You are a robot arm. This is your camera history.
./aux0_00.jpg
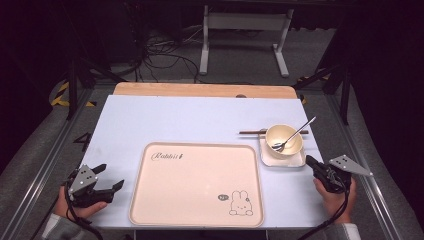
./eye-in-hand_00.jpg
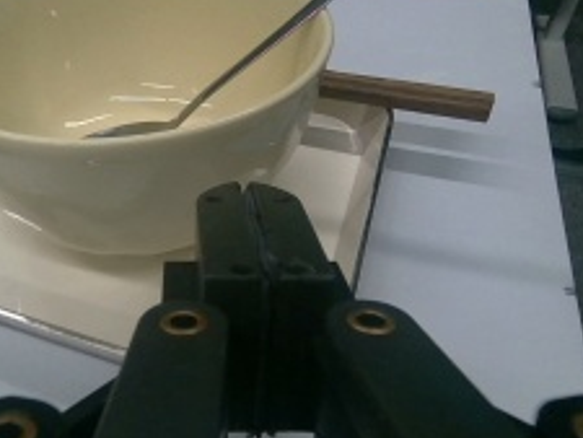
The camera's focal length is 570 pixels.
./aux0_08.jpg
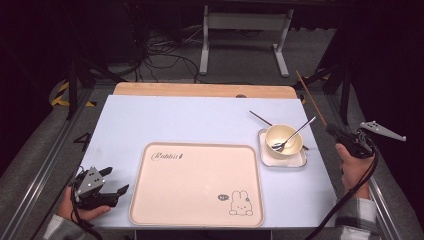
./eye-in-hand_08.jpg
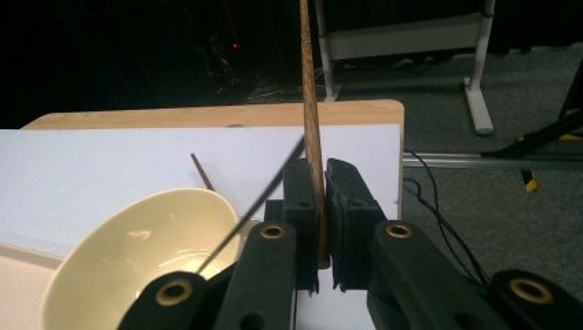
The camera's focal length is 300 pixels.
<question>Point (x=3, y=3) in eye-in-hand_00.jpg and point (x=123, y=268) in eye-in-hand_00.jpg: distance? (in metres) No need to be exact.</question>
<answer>approximately 0.10 meters</answer>
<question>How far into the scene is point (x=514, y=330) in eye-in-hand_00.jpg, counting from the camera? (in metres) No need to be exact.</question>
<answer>approximately 0.18 meters</answer>
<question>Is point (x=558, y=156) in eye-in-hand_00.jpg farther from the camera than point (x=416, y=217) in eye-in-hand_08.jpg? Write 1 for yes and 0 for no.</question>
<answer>1</answer>
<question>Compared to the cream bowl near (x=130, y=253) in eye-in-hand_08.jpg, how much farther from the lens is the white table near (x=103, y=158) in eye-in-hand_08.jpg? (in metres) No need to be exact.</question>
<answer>approximately 0.20 meters</answer>
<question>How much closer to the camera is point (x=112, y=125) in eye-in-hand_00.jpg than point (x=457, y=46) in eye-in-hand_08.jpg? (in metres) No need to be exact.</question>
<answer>1.25 meters</answer>
